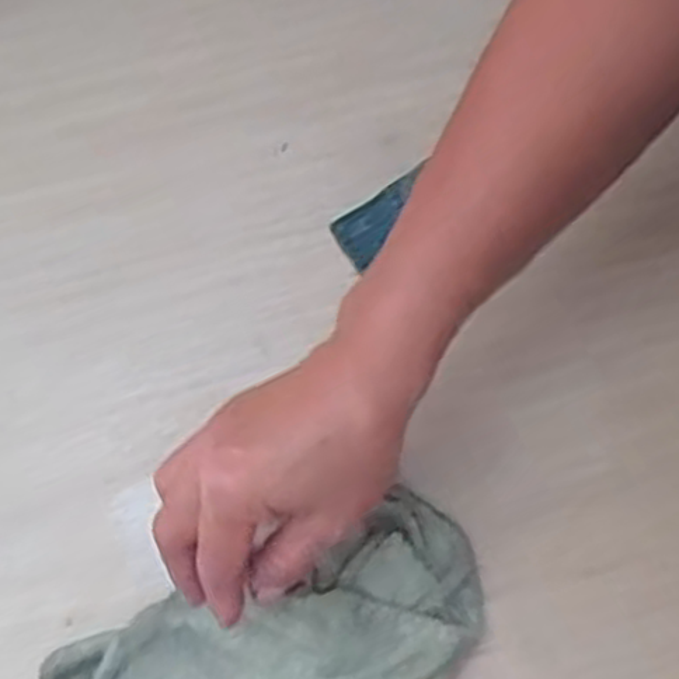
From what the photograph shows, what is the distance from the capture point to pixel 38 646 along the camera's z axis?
18.20 inches

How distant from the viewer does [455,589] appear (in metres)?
0.447

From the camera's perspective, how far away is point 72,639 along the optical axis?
0.462 metres

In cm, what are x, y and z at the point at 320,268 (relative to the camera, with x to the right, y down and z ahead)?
(-1.0, -3.8, 50.4)

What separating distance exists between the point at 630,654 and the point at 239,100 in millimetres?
349

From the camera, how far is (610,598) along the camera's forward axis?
457 millimetres

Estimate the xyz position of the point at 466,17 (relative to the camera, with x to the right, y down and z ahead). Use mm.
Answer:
(73, -185, 541)

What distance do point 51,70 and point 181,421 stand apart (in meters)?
0.221

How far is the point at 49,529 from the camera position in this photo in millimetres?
474

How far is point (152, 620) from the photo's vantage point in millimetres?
442

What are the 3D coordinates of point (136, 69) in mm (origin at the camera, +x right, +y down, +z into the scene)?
(-115, -153, 537)

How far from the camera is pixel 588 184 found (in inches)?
13.76

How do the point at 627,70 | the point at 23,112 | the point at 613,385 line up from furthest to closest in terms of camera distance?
the point at 23,112 > the point at 613,385 > the point at 627,70

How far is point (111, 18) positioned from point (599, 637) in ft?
1.380

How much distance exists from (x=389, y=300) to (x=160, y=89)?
253 mm

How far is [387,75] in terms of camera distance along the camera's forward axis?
1.759 ft

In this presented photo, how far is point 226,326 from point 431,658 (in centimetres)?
19.2

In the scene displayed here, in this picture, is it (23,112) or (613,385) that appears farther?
(23,112)

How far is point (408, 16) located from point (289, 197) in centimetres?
13.3

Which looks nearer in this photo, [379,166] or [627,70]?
[627,70]

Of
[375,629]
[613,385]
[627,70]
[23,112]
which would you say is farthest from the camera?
[23,112]

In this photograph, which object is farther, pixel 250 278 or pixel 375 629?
pixel 250 278

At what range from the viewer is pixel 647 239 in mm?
500
